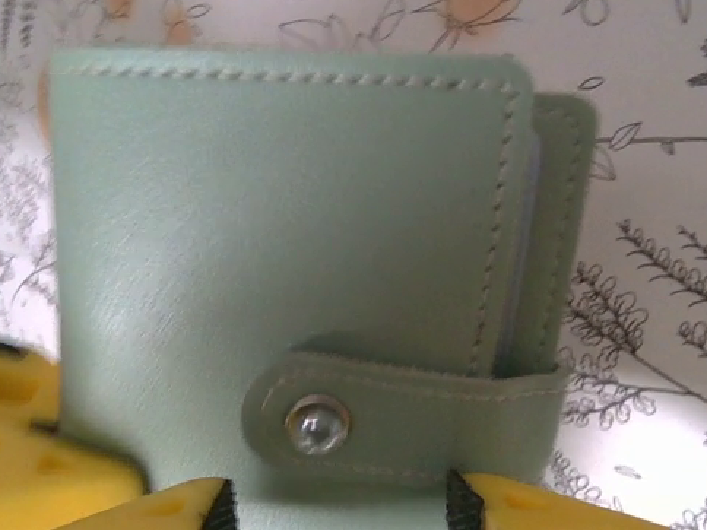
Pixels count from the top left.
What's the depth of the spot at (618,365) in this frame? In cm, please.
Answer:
11 cm.
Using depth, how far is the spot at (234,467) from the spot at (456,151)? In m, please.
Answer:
0.06 m.
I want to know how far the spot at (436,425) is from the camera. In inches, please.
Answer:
4 in.
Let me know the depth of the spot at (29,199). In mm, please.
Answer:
259 mm.
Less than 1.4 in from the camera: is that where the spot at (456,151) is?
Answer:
No.
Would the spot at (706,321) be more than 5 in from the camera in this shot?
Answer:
No.
